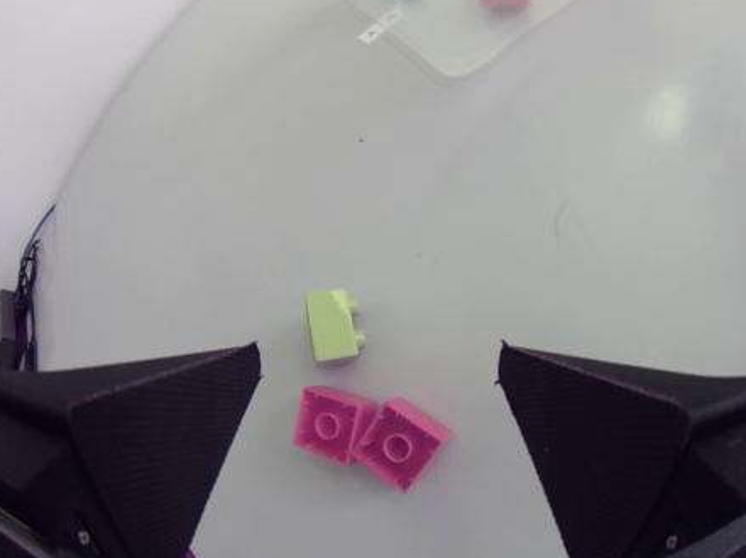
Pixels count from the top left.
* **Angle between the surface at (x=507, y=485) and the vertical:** 90°
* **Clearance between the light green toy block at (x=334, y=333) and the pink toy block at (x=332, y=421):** 0.015 m
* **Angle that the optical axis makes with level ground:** 63°
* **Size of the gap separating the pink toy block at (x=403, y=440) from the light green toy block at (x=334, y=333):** 0.024 m
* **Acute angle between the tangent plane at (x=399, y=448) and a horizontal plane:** 2°
